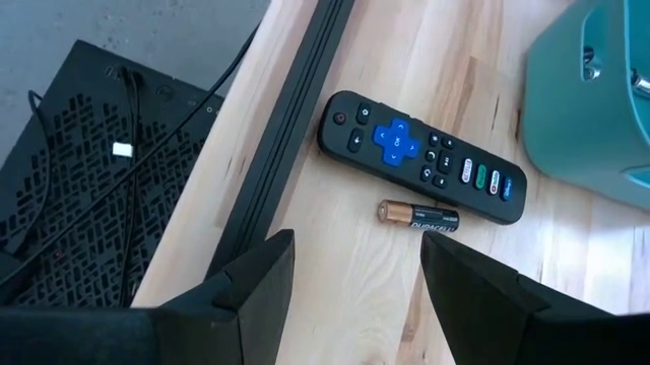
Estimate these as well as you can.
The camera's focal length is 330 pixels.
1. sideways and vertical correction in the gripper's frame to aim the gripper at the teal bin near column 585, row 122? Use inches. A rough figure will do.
Right: 5 inches / up: 1 inch
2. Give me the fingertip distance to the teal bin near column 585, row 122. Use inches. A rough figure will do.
6 inches
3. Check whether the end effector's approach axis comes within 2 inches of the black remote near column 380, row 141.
Yes
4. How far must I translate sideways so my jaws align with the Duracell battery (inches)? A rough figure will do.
Right: 2 inches
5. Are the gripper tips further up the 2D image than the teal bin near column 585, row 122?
No
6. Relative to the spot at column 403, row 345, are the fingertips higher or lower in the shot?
Higher
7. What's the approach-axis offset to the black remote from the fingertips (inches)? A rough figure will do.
3 inches
